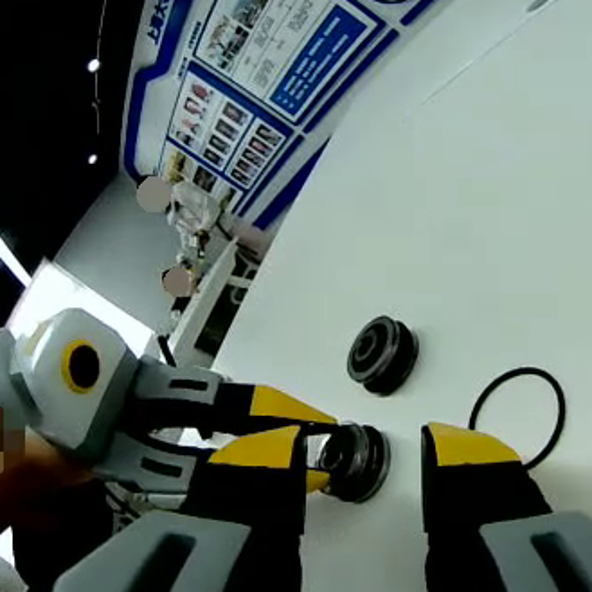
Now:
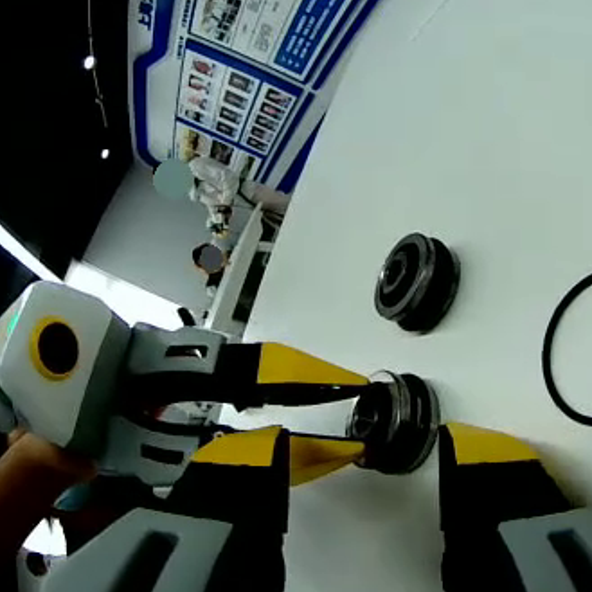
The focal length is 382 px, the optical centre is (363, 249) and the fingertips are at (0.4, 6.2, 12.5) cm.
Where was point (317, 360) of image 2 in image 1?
[299, 402]
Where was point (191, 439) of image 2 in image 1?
[188, 458]
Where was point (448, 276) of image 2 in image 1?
[409, 353]
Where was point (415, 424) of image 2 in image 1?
[370, 465]
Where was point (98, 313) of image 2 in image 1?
[116, 343]
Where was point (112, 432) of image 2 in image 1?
[114, 444]
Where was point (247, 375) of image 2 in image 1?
[241, 408]
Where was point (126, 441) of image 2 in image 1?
[127, 453]
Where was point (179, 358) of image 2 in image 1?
[182, 390]
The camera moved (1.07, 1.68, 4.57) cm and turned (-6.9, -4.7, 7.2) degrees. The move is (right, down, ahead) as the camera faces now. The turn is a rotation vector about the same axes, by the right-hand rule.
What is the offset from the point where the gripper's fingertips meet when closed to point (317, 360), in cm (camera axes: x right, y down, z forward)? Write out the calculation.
In image 1: (299, 402)
Lens distortion: small
With the camera's turn undone = (299, 402) rotated by (6.9, 4.7, -7.2) degrees = (349, 354)
Parallax in x = 349 − 317 = 32 px
Pixels from centre = 349 − 363 = -14 px
Depth = (focal length × move right − pixels from centre × move ahead) ÷ parallax = (382 × 1.07 − (-14) × 4.57) ÷ 32 = (408.74 − (-63.98)) ÷ 32 = 472.72 ÷ 32 = 14.8 cm
Right of the camera ≈ -1.9 cm
Down from the camera ≈ 4.5 cm
From the fingertips = (right, down, depth) − fingertips = (-1.9, 4.5, 14.8) − (0.4, 6.2, 12.5) = (-2.3, -1.7, 2.3) cm
Is that point where the fingertips would close? no
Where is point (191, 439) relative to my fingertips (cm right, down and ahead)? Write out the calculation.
In image 1: (188, 458)
Lens distortion: noticeable, but triangulation still works here
With the camera's turn undone = (188, 458) rotated by (6.9, 4.7, -7.2) degrees = (255, 413)
Parallax in x = 255 − 191 = 64 px
Pixels from centre = 255 − 363 = -108 px
Depth = (focal length × move right − pixels from centre × move ahead) ÷ parallax = (382 × 1.07 − (-108) × 4.57) ÷ 64 = (408.74 − (-493.56)) ÷ 64 = 902.3 ÷ 64 = 14.1 cm
Right of the camera ≈ -7.6 cm
Down from the camera ≈ 8.4 cm
From the fingertips = (right, down, depth) − fingertips = (-7.6, 8.4, 14.1) − (0.4, 6.2, 12.5) = (-8.0, 2.2, 1.6) cm
Is that point where the fingertips would close? no
